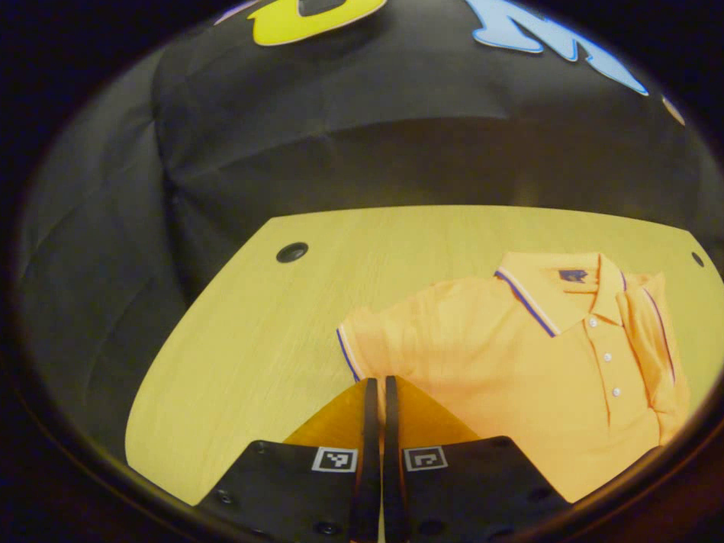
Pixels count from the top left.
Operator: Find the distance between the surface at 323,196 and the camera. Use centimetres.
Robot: 45.3 cm
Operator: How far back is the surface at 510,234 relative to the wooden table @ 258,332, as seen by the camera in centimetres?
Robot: 5.4 cm
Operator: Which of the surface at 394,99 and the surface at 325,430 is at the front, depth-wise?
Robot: the surface at 325,430
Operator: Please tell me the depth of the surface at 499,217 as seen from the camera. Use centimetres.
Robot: 33.2 cm
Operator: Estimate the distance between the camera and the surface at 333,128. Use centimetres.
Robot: 34.3 cm
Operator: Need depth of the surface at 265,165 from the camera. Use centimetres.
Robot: 43.1 cm
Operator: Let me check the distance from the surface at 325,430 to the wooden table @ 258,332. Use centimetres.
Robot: 18.9 cm
